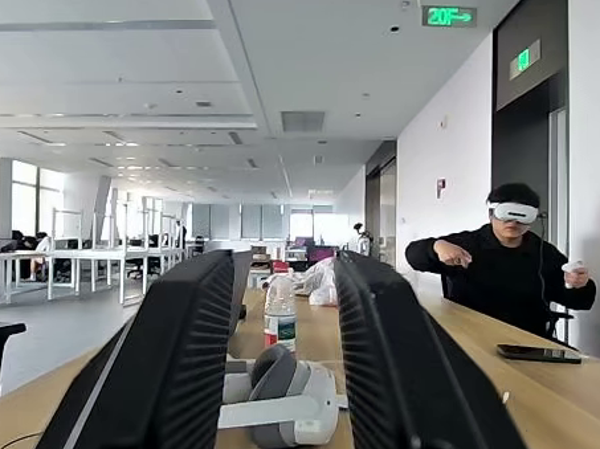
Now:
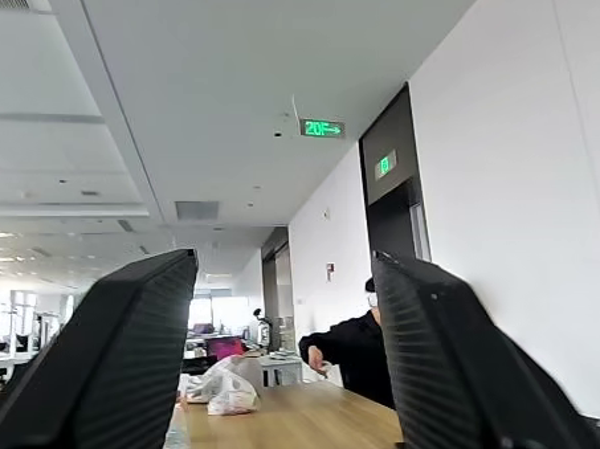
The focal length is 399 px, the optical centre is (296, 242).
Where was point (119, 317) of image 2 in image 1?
on the gripper
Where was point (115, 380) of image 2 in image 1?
on the gripper
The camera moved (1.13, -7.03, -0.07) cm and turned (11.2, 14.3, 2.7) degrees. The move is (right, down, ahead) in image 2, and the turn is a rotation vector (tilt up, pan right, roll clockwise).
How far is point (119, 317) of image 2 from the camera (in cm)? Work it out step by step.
In image 1: it moves with the camera, so can't triangulate
Depth ≈ 6.3 cm
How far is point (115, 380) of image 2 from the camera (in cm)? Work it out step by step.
In image 1: it moves with the camera, so can't triangulate
Depth ≈ 5.8 cm
